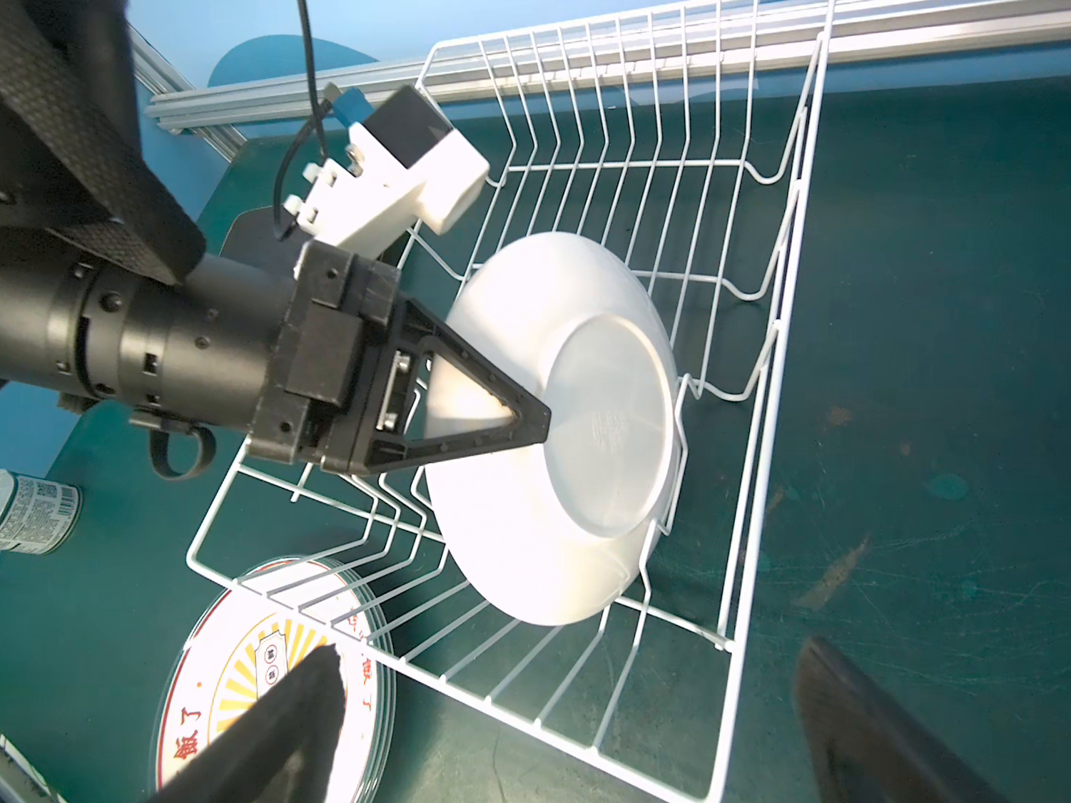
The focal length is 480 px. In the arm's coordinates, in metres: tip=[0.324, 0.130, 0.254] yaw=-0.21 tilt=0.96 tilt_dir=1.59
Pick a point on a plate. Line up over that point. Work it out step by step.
Plate: at (559, 475)
Going straight down, the gripper lands at: (674, 645)
Error right in the picture ≈ -0.034 m
Error up in the picture ≈ 0.070 m
Picture right, in the arm's axes = (cos(yaw), sin(yaw)) = (cos(-0.21), sin(-0.21)) = (0.978, -0.208)
Picture up, in the arm's axes = (-sin(yaw), cos(yaw)) = (0.208, 0.978)
Move = error right × picture right + error up × picture up = -0.034 × (0.978, -0.208) + 0.070 × (0.208, 0.978) = (-0.019, 0.076) m
Target = tip + move = (0.324, 0.130) + (-0.019, 0.076) = (0.305, 0.206) m
Distance to move = √((-0.019)² + 0.076²) = 0.078 m
Lined up to begin with (within 0.02 m)? 0.078 ≥ 0.02, so no
